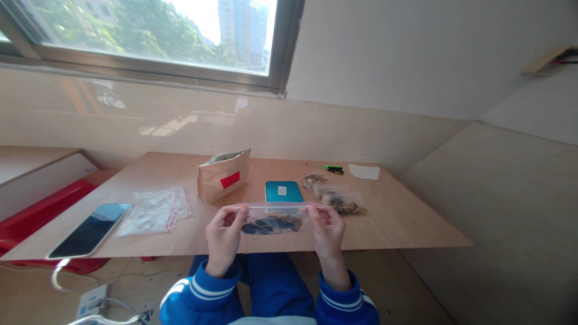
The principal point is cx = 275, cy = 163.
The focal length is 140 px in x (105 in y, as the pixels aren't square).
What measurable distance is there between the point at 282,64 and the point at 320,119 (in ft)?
0.932

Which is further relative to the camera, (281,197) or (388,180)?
(388,180)

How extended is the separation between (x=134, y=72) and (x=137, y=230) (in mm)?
633

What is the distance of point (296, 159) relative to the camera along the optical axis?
2.556 feet

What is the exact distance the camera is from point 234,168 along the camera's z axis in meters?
0.419

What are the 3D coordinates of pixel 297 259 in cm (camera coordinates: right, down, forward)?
(7.3, 42.5, 48.1)

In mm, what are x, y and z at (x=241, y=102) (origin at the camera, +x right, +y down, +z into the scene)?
(-288, -686, 1206)

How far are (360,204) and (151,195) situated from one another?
710 mm

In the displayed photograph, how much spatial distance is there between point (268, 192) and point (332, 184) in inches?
10.96

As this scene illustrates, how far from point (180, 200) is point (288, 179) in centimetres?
40.8

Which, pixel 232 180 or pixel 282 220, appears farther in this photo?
pixel 232 180

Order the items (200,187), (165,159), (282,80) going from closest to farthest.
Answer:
(200,187) < (282,80) < (165,159)

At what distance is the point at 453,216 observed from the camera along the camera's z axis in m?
0.888

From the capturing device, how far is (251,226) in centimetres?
27.9

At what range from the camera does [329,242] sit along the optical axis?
0.249 m

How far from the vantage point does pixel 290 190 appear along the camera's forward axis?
545 mm

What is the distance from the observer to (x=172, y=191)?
492mm

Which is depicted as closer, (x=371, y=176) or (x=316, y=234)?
(x=316, y=234)

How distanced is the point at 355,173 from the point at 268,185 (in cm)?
47.1

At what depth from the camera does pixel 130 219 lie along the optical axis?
383mm

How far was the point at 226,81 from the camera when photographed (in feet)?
1.633

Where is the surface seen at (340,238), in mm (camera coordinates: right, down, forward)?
(115, 179, 257)

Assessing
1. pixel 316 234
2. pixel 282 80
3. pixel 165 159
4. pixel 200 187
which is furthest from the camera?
pixel 165 159
